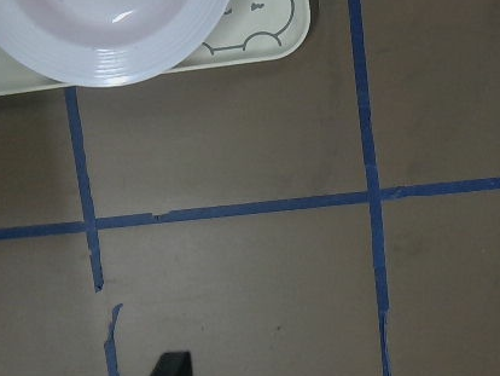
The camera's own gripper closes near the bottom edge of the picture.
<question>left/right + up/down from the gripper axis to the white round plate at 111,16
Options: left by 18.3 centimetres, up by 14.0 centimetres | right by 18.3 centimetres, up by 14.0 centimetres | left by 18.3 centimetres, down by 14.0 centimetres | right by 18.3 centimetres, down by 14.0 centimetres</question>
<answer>left by 18.3 centimetres, up by 14.0 centimetres</answer>
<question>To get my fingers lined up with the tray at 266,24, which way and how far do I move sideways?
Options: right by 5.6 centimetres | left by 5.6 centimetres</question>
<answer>left by 5.6 centimetres</answer>
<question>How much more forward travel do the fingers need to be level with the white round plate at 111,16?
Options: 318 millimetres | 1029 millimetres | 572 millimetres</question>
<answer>318 millimetres</answer>
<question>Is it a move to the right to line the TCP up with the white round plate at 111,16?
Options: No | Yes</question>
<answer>No</answer>
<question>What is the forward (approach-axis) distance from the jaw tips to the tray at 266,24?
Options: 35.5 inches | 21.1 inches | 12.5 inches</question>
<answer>12.5 inches</answer>
